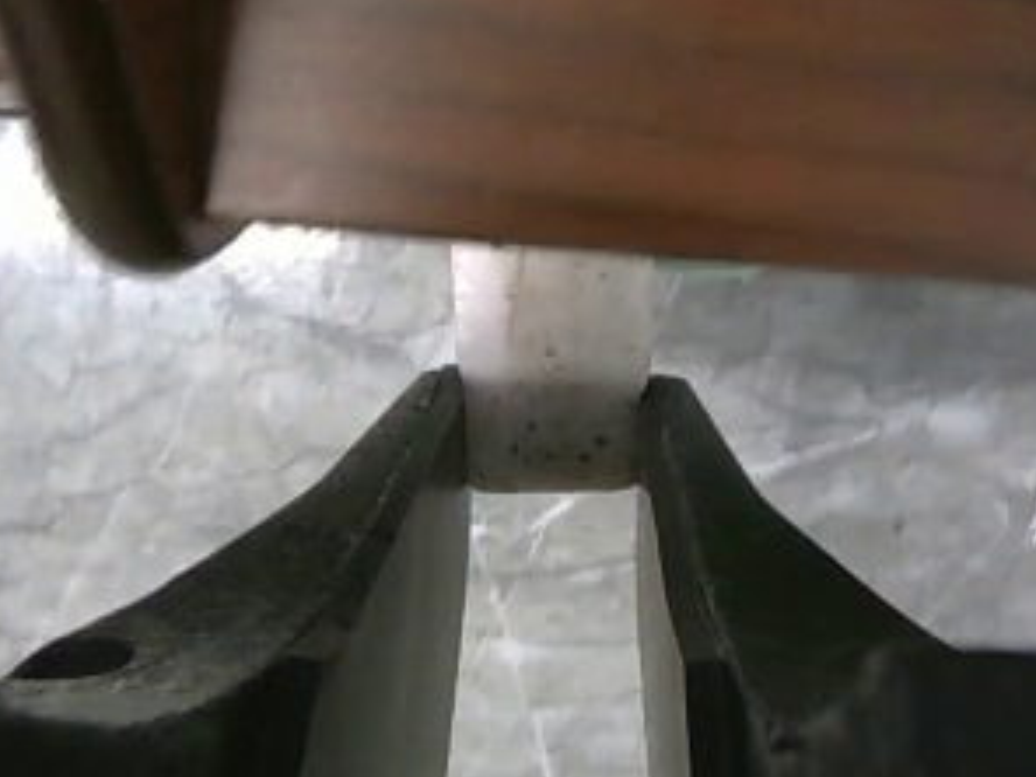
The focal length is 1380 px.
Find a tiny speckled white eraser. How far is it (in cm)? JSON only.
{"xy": [558, 355], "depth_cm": 13.9}
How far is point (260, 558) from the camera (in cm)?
9.4
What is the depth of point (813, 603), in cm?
8.6
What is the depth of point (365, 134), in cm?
9.6
